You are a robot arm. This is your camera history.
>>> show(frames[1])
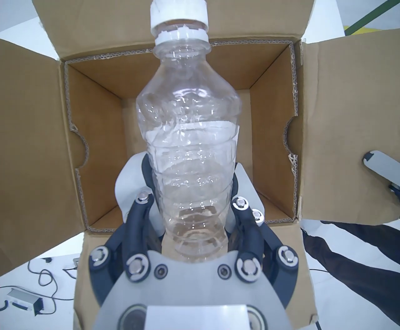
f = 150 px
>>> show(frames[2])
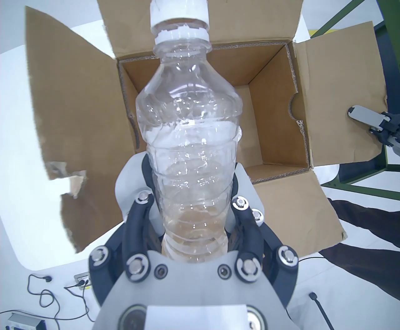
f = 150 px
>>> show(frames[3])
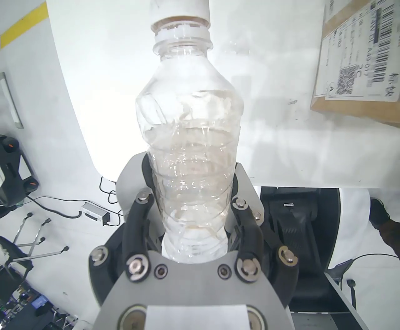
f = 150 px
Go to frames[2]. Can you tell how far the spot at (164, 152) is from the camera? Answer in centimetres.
It's roughly 8.4 cm from the lens.
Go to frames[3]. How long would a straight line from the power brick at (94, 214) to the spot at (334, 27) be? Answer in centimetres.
Somewhere around 176.7 cm.
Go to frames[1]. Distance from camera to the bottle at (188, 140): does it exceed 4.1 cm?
Yes.
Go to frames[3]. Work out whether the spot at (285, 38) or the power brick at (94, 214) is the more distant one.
The power brick at (94, 214) lies farther out.
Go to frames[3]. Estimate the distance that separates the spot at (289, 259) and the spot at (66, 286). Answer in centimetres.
Around 390.6 cm.
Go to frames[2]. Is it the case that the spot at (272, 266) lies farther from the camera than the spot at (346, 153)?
No.
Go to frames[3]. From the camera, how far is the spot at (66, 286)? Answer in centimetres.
240.7 cm, roughly.
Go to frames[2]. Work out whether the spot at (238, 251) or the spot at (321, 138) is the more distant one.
That's the spot at (321, 138).
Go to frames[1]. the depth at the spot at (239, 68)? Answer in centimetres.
That's 22.3 cm.
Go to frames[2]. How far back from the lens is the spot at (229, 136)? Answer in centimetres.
Close to 8.6 cm.
